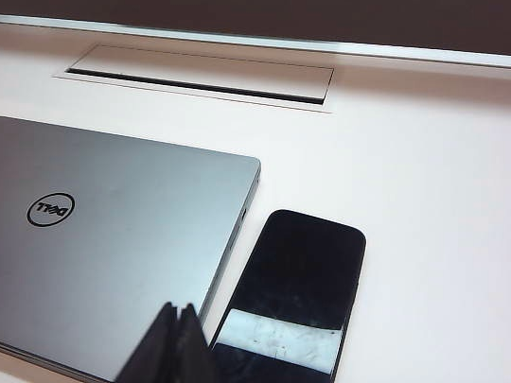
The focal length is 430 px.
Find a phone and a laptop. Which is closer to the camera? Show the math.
Phone: at (282, 330), depth ≈ 28.7 cm
Laptop: at (96, 227), depth ≈ 35.9 cm
Comparison: 28.7 < 35.9
Closer: phone
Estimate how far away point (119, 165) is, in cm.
42.0
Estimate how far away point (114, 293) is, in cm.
30.9
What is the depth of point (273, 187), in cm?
41.1
